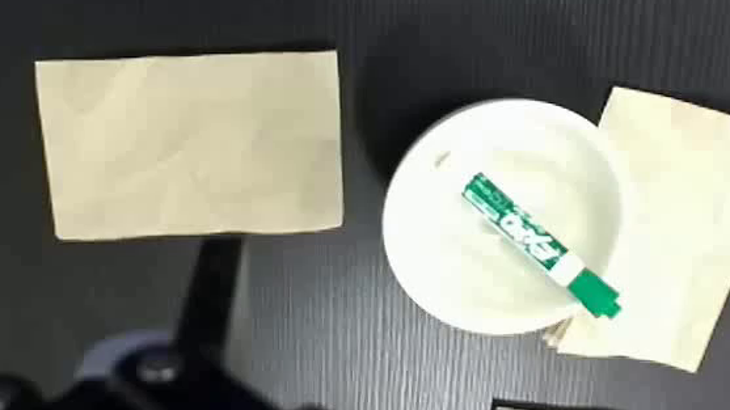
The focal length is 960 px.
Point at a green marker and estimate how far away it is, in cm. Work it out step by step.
Pixel: (561, 263)
Edges: (468, 181), (615, 313)
Size in the image = √((615 − 468)² + (313 − 181)²) = 198 px
Real size ≈ 10.5 cm
Distance from the camera = focal length × real size / size in the image = 960 × 10.5 / 198 = 50.9 cm
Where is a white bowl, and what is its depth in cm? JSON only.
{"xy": [527, 139], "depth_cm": 52.8}
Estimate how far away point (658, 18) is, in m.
0.524
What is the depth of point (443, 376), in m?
0.597
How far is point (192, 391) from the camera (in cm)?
11.0
